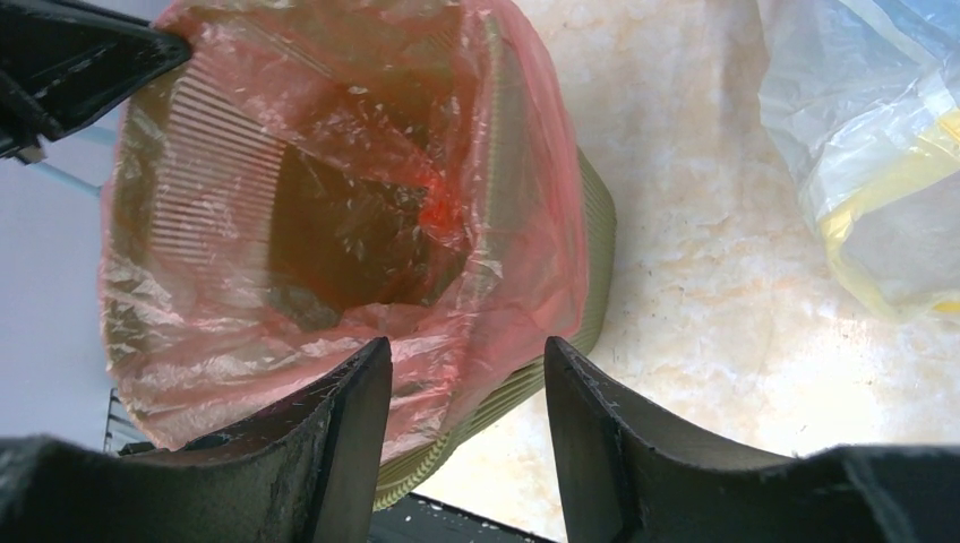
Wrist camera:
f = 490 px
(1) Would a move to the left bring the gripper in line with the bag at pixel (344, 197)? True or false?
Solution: true
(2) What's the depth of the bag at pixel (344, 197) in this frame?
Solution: 37.9 cm
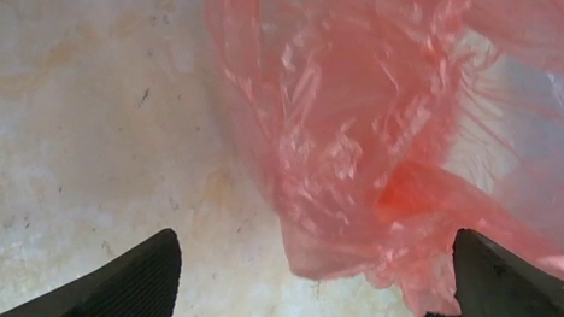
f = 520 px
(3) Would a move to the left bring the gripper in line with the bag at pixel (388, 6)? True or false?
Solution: false
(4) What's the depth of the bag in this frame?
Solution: 19.6 cm
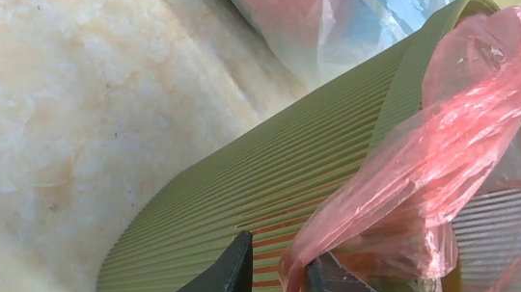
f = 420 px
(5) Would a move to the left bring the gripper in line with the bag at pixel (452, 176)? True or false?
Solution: false
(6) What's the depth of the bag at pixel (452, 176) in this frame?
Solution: 13.8 cm
